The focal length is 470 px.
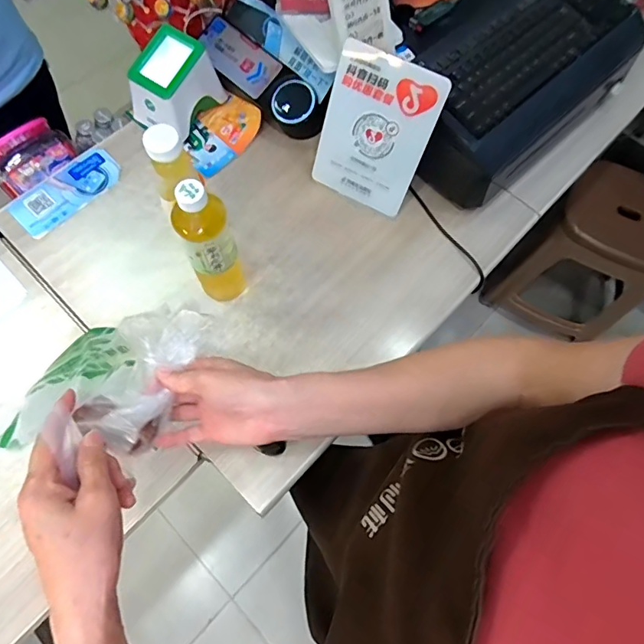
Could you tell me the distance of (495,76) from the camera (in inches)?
24.76

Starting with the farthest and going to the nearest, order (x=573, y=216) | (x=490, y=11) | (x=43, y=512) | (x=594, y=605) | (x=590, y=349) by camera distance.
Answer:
(x=573, y=216), (x=490, y=11), (x=590, y=349), (x=43, y=512), (x=594, y=605)

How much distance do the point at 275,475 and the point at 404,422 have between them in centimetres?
23.5

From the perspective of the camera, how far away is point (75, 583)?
0.30m

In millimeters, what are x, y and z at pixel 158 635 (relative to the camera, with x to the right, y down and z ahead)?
(-415, 795, 1202)

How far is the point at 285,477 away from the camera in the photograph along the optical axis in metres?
0.57

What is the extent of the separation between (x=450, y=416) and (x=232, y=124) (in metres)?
0.60

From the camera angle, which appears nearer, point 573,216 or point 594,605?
point 594,605

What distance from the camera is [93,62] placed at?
2136 millimetres

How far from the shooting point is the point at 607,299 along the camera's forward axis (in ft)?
4.90

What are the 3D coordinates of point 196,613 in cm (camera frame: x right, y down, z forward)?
(-33.5, 77.7, 126.4)

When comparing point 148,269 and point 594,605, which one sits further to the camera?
point 148,269

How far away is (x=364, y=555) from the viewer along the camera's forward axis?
0.36 meters

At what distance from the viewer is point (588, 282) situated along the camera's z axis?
4.897 feet

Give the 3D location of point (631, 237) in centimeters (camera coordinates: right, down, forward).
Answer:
(76.1, -20.9, 115.2)

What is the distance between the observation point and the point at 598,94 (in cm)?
77.7

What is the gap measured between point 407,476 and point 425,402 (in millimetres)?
64

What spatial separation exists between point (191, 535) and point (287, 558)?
0.897ft

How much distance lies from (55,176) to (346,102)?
0.47 meters

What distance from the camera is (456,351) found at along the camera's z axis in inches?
16.39

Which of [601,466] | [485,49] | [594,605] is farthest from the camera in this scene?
[485,49]

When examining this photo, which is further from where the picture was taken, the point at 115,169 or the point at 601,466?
the point at 115,169

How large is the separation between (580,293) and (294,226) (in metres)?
1.20
